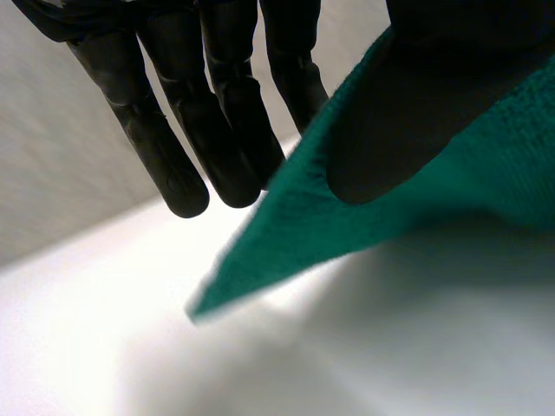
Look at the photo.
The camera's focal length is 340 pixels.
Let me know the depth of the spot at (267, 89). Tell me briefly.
Somewhere near 72.7 centimeters.
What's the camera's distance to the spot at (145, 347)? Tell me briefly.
Around 23.8 centimeters.
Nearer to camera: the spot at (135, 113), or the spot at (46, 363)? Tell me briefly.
Going with the spot at (135, 113).
